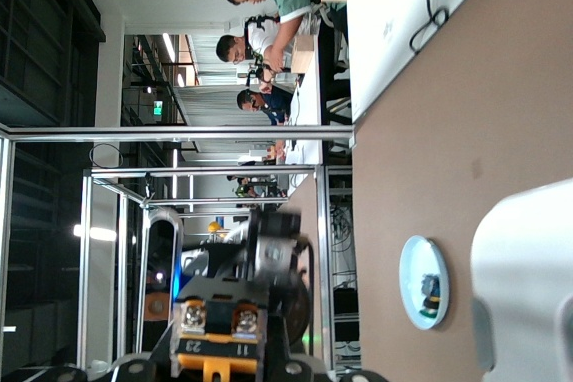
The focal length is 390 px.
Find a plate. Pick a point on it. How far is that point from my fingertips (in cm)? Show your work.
Where the fingertips would meet: at (229, 339), depth: about 16.4 cm
Plate: at (423, 267), depth: about 79.3 cm
Forward = object depth - fingertip depth = 79.3 - 16.4 = 62.9 cm
Right of the fingertips: about 35.7 cm
Down from the fingertips: about 8.2 cm
Total distance = sqrt(forward^2 + right^2 + down^2) = sqrt(62.9^2 + 35.7^2 + 8.2^2) = 72.8 cm
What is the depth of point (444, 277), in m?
0.70
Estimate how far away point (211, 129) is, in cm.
128.7
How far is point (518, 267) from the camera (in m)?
0.31
